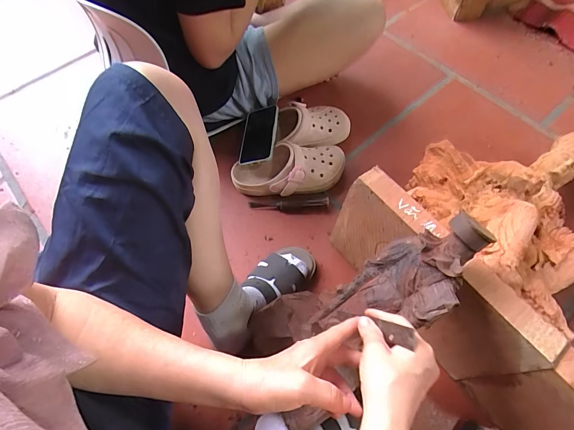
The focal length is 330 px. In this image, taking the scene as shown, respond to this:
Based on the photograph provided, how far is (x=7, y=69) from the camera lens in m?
1.134

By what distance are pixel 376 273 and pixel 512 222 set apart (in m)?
0.229

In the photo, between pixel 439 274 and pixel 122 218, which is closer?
pixel 122 218

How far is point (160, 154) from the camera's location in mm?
327

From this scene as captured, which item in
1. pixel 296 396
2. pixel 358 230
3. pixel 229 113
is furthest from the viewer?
pixel 229 113

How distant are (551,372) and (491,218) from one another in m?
0.231

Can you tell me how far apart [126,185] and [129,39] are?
0.382 meters

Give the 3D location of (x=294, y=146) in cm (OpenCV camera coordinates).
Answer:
(1.5, -14.7, 70.4)

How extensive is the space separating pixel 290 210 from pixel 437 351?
0.374 meters

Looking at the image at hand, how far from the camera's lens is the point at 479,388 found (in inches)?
20.19

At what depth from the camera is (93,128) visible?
1.067ft

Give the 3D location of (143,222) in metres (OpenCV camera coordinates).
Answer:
(-0.146, 0.008, 0.332)

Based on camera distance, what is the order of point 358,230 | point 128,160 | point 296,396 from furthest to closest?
1. point 358,230
2. point 128,160
3. point 296,396

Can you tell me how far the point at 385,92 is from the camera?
92.7 centimetres

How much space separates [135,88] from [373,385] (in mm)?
365

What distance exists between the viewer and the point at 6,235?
20.5 centimetres

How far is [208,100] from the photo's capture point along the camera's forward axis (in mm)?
724

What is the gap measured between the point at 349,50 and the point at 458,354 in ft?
2.188

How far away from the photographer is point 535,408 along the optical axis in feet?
1.379

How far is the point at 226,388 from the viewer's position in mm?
303

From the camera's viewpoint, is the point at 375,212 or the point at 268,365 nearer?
the point at 268,365

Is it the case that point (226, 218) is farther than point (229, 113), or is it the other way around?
point (229, 113)

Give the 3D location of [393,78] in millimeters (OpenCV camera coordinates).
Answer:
(289, -374, 893)
